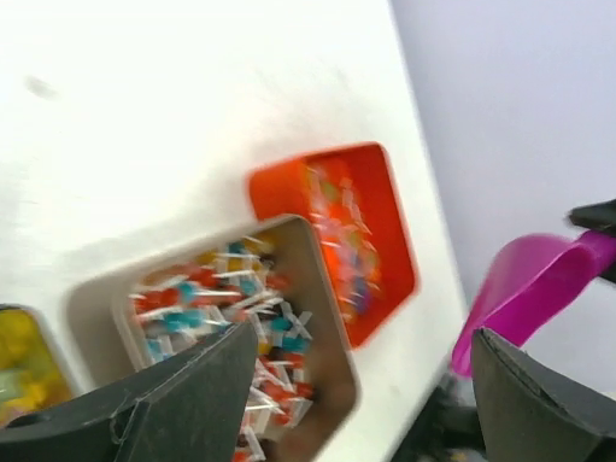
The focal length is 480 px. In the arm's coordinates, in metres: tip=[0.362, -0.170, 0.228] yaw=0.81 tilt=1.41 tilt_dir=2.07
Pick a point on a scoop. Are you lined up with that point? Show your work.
Scoop: pixel (537, 290)
Going straight down, the gripper lands at: (21, 374)
Offset right in the picture ≈ 0.158 m
Offset up in the picture ≈ 0.058 m
Picture right, in the arm's axes = (cos(yaw), sin(yaw)) = (cos(0.81), sin(0.81)) = (0.689, 0.724)
Picture up, in the arm's axes = (-sin(yaw), cos(yaw)) = (-0.724, 0.689)
Move = offset right * picture right + offset up * picture up = 0.158 * (0.689, 0.724) + 0.058 * (-0.724, 0.689) = (0.067, 0.154) m
Goal = tip + move = (0.362, -0.170) + (0.067, 0.154) = (0.429, -0.016) m
Length of the move = sqrt(0.067^2 + 0.154^2) = 0.168 m
Lined up (within 0.02 m)? 0.168 >= 0.02, so no
